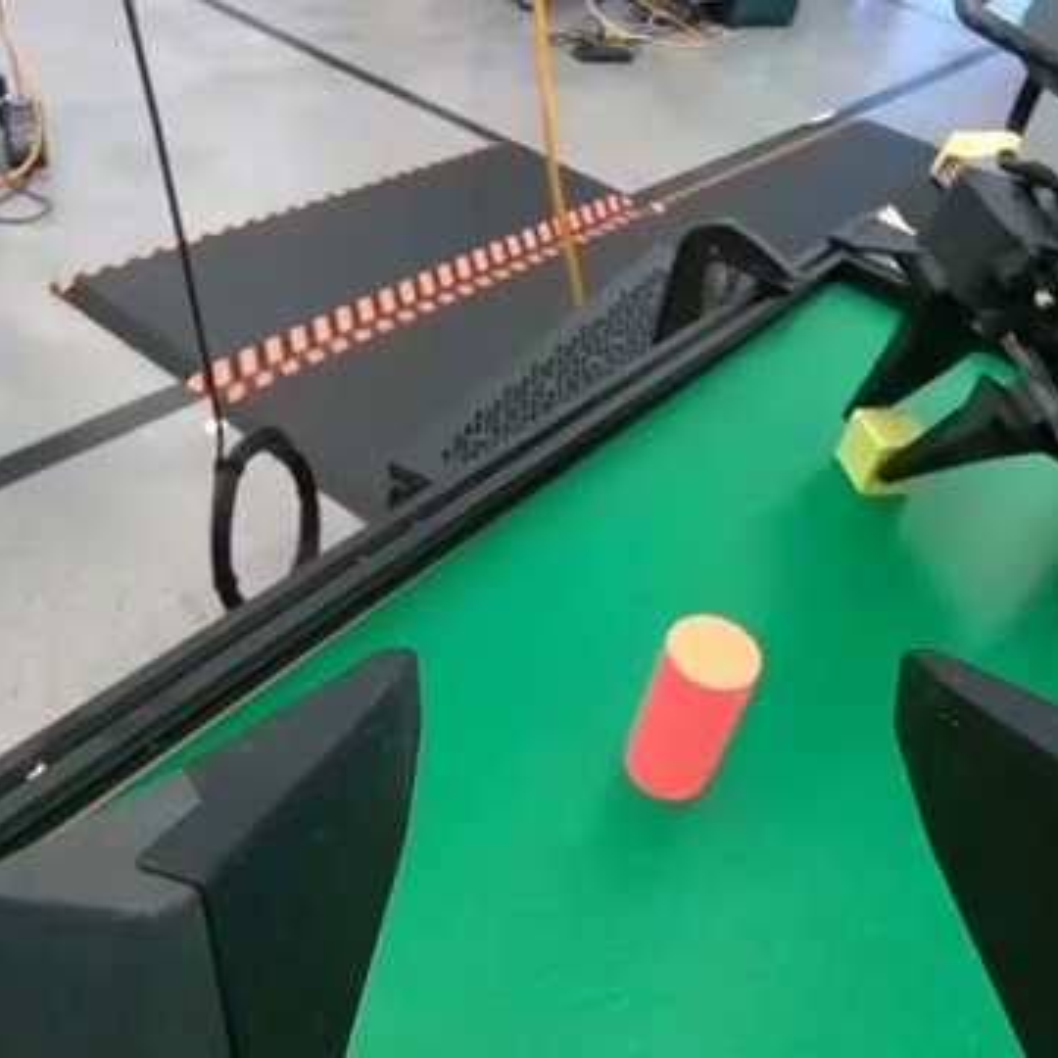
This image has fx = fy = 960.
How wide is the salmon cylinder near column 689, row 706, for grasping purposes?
About 3.0 cm.

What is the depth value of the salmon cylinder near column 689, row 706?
Estimated at 28.8 cm.

